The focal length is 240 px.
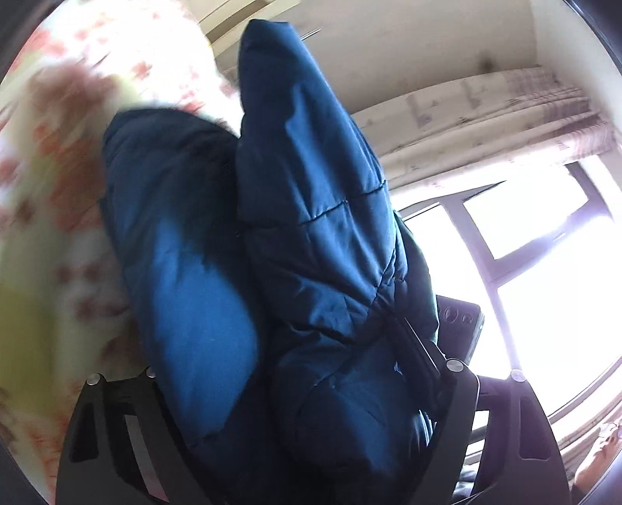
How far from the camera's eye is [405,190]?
0.86m

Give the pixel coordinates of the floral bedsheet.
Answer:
[51, 202]

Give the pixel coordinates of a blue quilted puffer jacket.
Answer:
[311, 233]

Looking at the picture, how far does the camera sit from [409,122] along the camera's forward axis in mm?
972

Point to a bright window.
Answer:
(525,253)

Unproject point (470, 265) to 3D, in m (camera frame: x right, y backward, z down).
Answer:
(0.899, -1.138, 0.034)

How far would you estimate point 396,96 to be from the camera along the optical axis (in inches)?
43.49

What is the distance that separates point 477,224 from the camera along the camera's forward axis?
1.15 meters

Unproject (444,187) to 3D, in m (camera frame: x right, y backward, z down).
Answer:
(0.556, -0.851, -0.297)

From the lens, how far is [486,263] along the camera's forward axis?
107.9 cm

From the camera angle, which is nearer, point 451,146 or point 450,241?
point 451,146

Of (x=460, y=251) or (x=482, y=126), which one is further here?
(x=460, y=251)

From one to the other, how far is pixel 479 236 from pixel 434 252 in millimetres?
297

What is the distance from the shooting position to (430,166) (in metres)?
0.83

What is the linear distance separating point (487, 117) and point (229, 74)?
125.2 cm

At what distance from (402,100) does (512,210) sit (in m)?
0.92

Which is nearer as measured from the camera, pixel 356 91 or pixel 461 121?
pixel 461 121

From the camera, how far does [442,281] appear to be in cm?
120.7

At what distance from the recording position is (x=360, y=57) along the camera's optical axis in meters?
0.89

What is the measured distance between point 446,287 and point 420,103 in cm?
101.2
